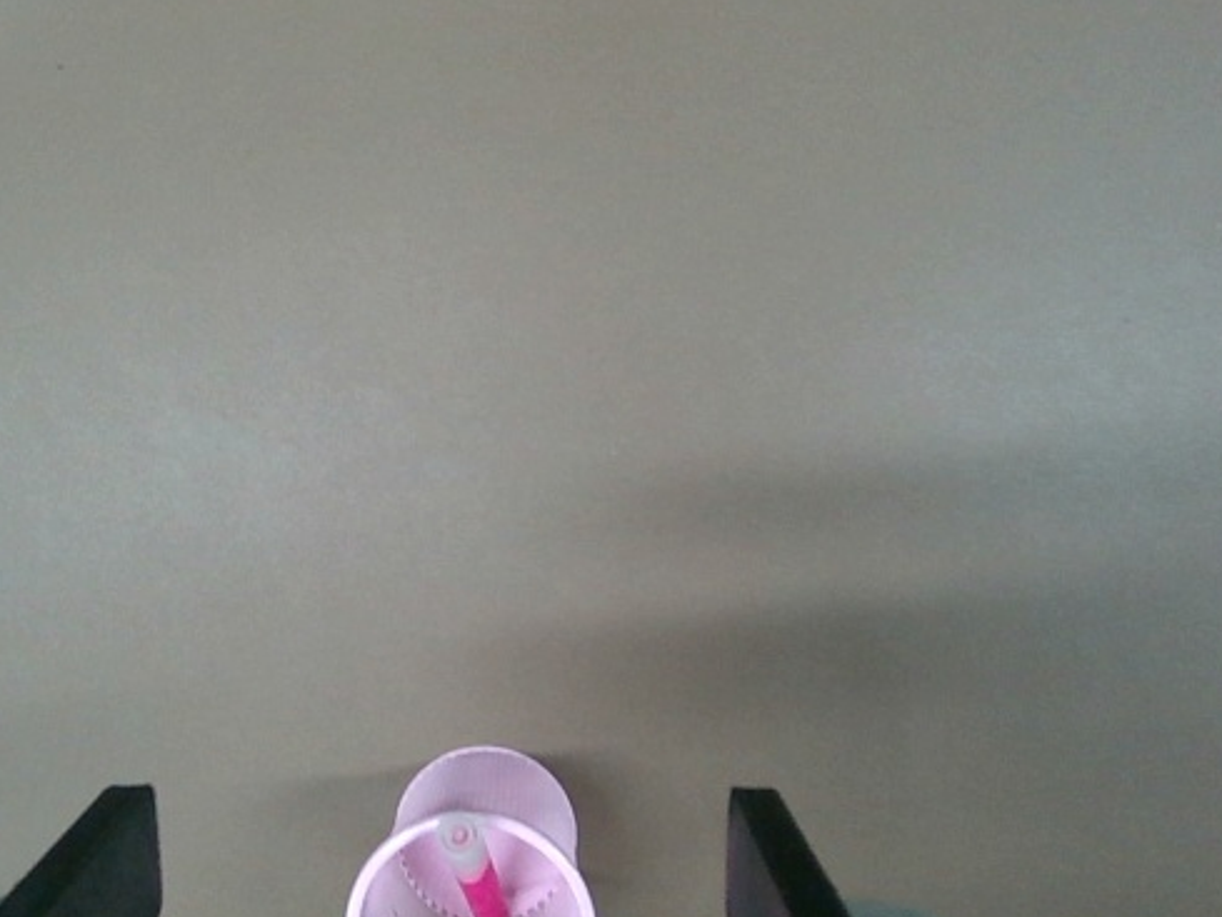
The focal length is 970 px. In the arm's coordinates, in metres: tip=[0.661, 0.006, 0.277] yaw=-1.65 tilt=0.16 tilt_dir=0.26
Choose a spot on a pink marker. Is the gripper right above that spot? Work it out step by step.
Pink marker: at (461, 838)
Where the gripper would land: (517, 657)
Error right in the image ≈ -0.017 m
Error up in the image ≈ -0.053 m
Image right, in the arm's axes = (cos(yaw), sin(yaw)) = (cos(-1.65), sin(-1.65)) = (-0.079, -0.997)
Image up, in the arm's axes = (-sin(yaw), cos(yaw)) = (0.997, -0.079)
Move = error right × image right + error up × image up = -0.017 × (-0.079, -0.997) + (-0.053) × (0.997, -0.079) = (-0.051, 0.021) m
Goal = tip + move = (0.661, 0.006) + (-0.051, 0.021) = (0.610, 0.027) m
Distance to move = √((-0.051)² + 0.021²) = 0.055 m
Lined up (within 0.02 m)? 0.055 ≥ 0.02, so no
